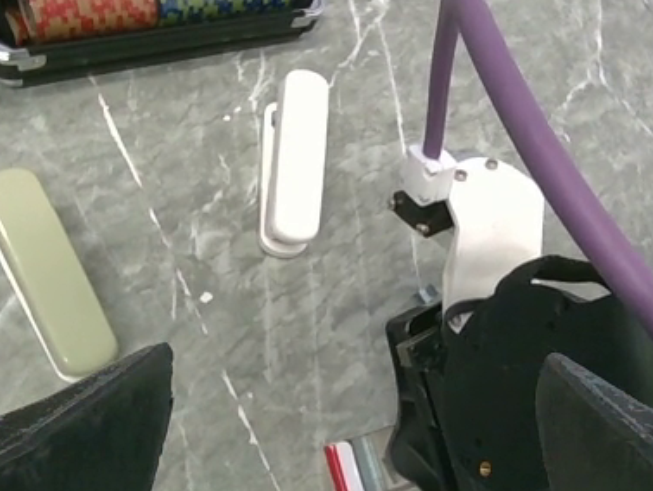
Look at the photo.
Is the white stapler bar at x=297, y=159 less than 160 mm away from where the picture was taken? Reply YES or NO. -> NO
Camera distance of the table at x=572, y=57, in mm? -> The table at x=572, y=57 sits about 588 mm away.
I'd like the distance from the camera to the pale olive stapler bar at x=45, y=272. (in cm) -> 32.6 cm, roughly.
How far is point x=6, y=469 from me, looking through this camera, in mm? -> About 86 mm.
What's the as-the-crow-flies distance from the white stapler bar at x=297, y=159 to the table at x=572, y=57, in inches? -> Best guess: 12.7 in.
